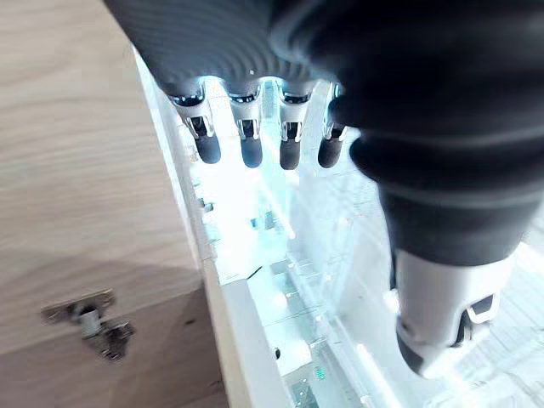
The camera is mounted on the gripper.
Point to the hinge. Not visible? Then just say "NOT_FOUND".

column 86, row 323

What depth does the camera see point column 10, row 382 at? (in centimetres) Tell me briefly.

Close to 27.0cm.

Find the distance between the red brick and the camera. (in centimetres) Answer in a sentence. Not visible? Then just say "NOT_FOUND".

NOT_FOUND

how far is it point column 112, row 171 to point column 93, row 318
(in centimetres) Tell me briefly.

Approximately 15.4cm.

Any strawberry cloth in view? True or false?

false

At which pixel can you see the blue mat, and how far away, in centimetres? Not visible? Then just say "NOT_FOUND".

NOT_FOUND

